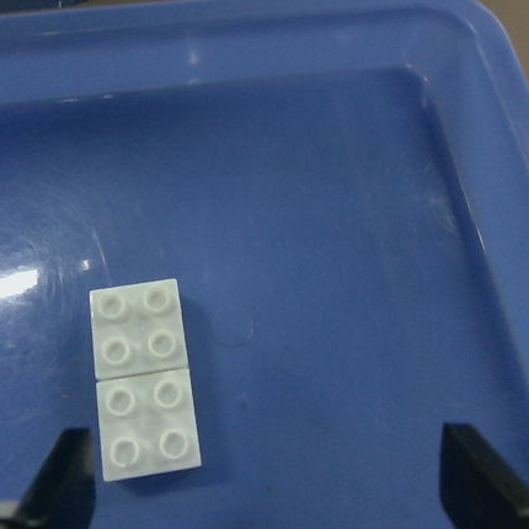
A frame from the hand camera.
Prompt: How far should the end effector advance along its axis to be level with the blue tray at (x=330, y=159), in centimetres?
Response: 10.3 cm.

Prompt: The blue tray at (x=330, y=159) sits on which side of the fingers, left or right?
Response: Right.

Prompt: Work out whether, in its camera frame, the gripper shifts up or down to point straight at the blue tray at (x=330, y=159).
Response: Up.

